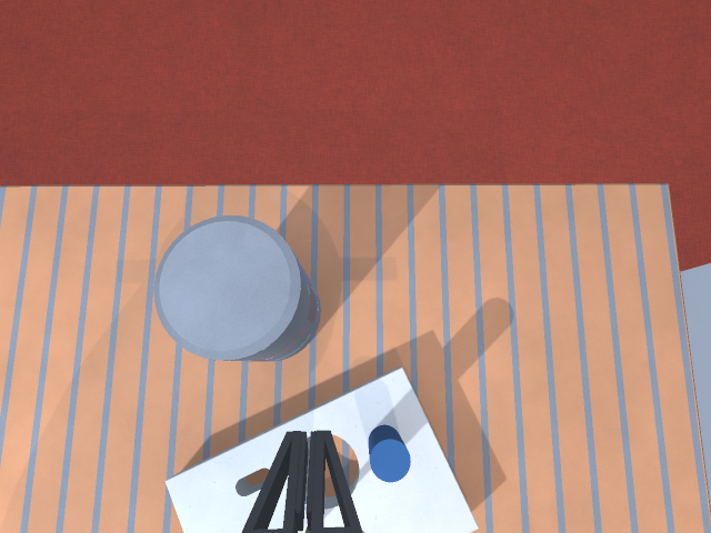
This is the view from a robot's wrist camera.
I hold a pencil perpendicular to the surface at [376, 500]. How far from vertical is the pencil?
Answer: 0 deg
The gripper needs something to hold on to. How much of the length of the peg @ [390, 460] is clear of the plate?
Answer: 5.7 cm
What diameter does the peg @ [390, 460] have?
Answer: 2.0 cm
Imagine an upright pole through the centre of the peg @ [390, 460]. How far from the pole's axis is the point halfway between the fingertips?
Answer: 3.8 cm
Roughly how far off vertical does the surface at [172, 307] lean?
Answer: 90 deg
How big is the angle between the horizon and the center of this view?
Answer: 79 deg
